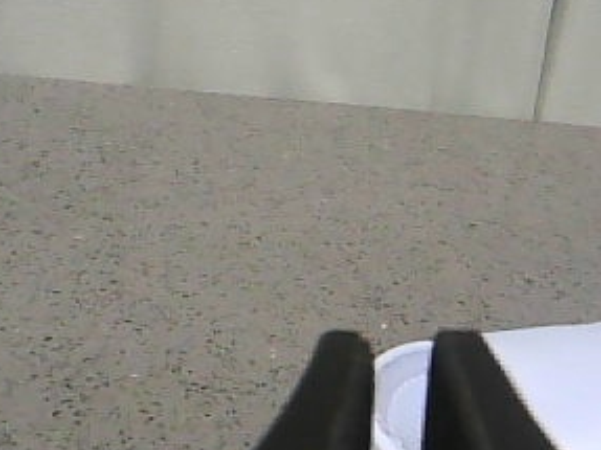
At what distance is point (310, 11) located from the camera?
2.023 feet

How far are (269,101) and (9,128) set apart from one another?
15.7cm

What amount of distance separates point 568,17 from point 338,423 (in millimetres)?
587

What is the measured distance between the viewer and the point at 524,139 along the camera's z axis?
0.635 meters

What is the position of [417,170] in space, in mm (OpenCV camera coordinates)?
(64, -30, 566)

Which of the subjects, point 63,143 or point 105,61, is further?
point 105,61

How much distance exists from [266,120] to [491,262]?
0.177 metres

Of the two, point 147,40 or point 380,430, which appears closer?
point 380,430

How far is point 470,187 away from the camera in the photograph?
55.6 cm

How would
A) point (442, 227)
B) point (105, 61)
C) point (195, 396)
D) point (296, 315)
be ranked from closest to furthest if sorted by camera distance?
point (195, 396) → point (296, 315) → point (442, 227) → point (105, 61)

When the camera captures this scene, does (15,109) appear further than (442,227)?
Yes

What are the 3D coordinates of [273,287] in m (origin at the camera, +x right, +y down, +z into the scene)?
(-0.011, 0.026, 0.439)

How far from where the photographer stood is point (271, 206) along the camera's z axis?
1.652 feet

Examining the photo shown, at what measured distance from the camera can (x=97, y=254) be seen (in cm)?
44.4

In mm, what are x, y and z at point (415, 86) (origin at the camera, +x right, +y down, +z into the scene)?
(72, -87, 644)

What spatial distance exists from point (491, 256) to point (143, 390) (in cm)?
19.1

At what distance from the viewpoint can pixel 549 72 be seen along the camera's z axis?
0.654 meters

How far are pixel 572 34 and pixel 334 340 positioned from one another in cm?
57.2

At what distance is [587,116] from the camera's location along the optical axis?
671 millimetres

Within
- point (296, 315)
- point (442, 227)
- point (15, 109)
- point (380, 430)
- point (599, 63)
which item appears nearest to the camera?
point (380, 430)

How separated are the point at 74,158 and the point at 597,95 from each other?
0.342m

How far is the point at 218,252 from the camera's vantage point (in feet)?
1.507

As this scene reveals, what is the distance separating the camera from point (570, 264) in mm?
495
